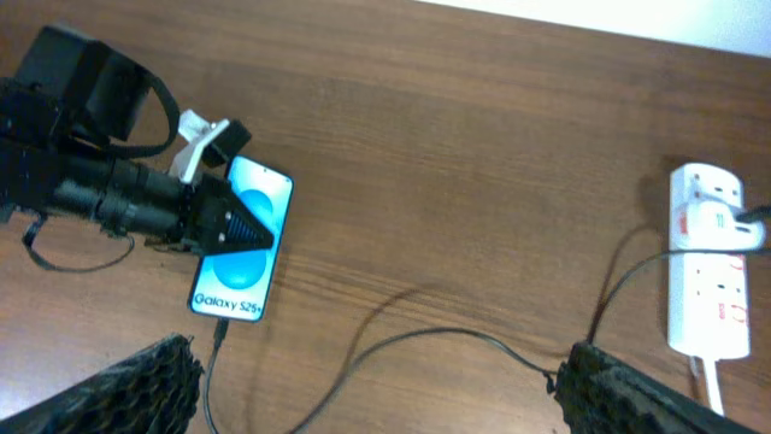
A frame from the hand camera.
In the camera view, is neither 'the gripper is left of the phone at pixel (234, 275)' nor 'the phone at pixel (234, 275) is right of the gripper' false?
no
Would a leftward swipe starting at the white adapter at pixel (707, 275), as seen by the camera, head toward the phone at pixel (234, 275)?
yes
Which half of a mirrored copy of this photo contains the white adapter at pixel (707, 275), left or right?
left
